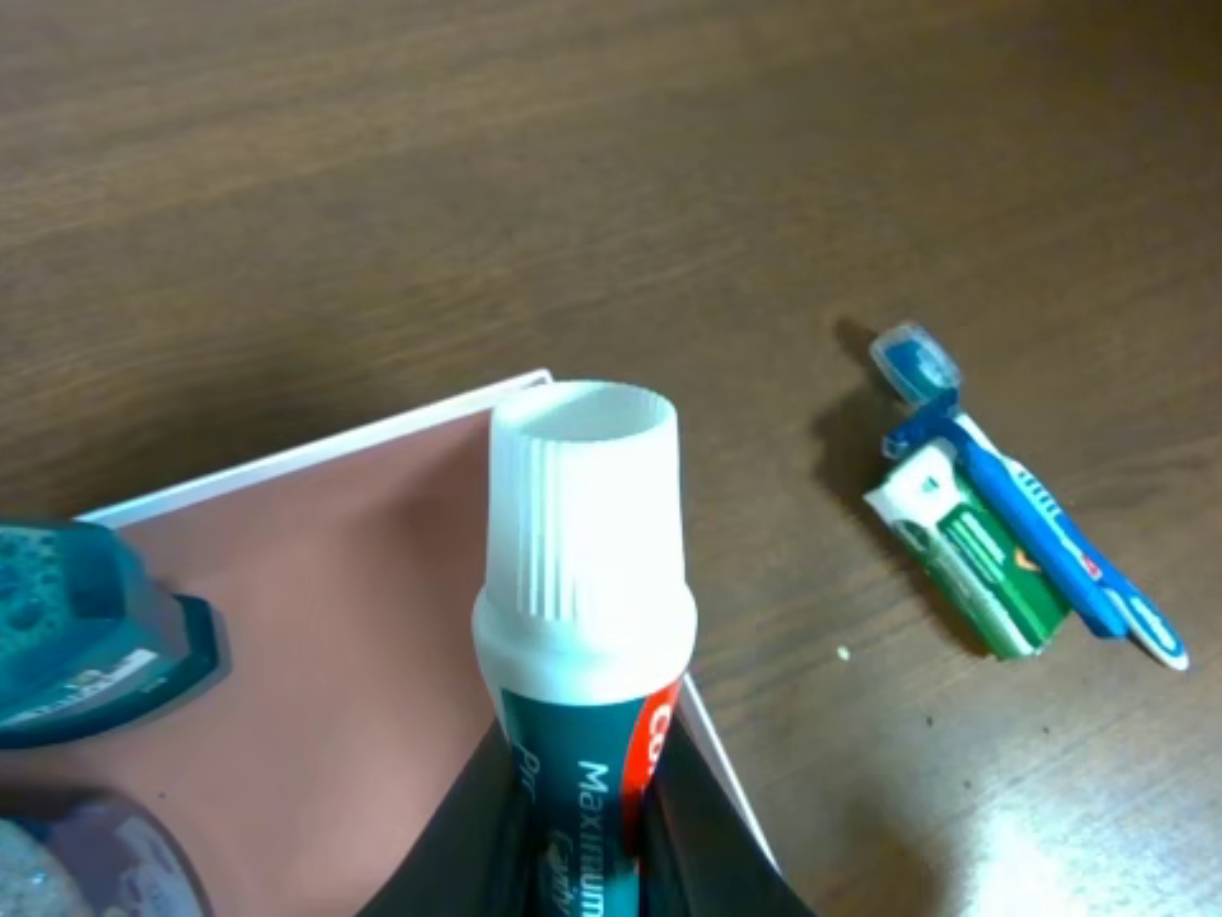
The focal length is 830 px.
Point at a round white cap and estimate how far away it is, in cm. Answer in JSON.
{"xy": [584, 538], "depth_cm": 6.8}
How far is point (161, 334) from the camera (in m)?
0.313
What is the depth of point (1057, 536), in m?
0.326
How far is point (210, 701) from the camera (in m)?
0.274
